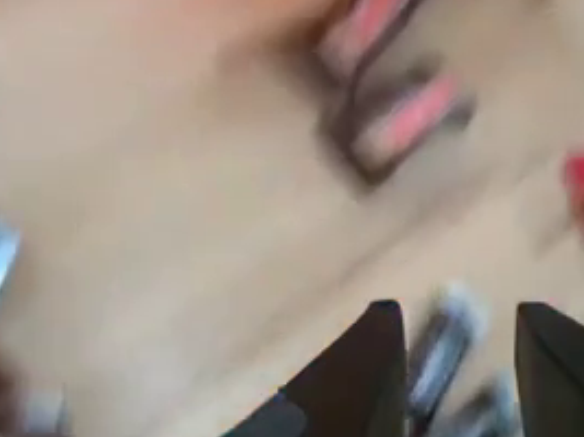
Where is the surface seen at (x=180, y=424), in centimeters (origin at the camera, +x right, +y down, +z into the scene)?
(-4.4, 8.4, 29.8)

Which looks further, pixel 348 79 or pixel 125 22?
pixel 348 79

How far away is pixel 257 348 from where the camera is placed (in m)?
0.314

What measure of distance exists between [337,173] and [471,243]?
3.30 inches

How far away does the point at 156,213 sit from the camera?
1.005 ft

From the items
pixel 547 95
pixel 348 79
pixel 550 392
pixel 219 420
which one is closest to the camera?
pixel 550 392

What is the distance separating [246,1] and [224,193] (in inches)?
3.65

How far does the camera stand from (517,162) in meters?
0.385

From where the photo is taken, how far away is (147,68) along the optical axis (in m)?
0.314

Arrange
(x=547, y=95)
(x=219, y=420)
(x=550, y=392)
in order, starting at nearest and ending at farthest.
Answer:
(x=550, y=392) < (x=219, y=420) < (x=547, y=95)

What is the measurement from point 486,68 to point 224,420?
23.2 cm

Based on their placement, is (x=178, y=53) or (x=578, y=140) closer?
(x=178, y=53)

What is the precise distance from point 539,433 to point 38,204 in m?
0.240

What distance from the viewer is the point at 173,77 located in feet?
1.041

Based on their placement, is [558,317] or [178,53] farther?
[178,53]

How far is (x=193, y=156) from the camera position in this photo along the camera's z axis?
12.43 inches

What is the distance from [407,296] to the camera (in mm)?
346

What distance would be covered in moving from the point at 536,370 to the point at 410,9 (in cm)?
28.3

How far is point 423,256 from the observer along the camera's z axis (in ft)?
1.157

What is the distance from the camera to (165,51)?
31.8 centimetres

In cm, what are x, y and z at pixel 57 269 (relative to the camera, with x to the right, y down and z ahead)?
(-8.8, 2.0, 28.9)

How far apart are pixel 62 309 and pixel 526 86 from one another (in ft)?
0.893

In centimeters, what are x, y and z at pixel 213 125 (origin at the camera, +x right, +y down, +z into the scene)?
(-3.3, -4.1, 32.1)
